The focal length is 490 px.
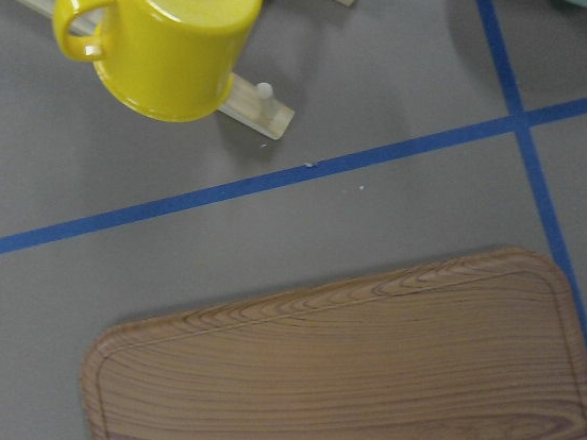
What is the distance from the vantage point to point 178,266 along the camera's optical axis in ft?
1.012

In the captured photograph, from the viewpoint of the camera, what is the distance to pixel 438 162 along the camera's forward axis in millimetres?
315

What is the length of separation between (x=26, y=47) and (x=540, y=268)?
0.352 meters

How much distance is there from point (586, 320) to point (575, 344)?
0.072 ft

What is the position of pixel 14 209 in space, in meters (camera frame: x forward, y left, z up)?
(0.311, 0.179, 0.007)

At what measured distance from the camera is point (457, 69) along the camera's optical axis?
1.050ft

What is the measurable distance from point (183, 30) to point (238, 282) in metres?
0.156

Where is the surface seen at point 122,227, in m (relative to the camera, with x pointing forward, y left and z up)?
(0.310, 0.108, -0.005)

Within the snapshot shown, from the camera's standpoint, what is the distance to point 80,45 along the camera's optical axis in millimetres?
231

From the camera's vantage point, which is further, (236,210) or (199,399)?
(236,210)

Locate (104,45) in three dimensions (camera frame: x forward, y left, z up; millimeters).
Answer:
(235, 91, 84)

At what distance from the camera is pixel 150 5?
202mm

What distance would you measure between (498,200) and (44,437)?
12.54 inches

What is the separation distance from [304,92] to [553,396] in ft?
0.773

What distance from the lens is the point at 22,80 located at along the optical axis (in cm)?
31.7

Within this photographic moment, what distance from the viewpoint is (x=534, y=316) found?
0.293 m

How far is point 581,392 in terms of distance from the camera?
292mm

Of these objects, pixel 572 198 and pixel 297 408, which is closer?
pixel 297 408

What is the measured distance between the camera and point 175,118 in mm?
261

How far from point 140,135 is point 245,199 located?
7.9cm

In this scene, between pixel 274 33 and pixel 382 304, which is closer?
pixel 382 304
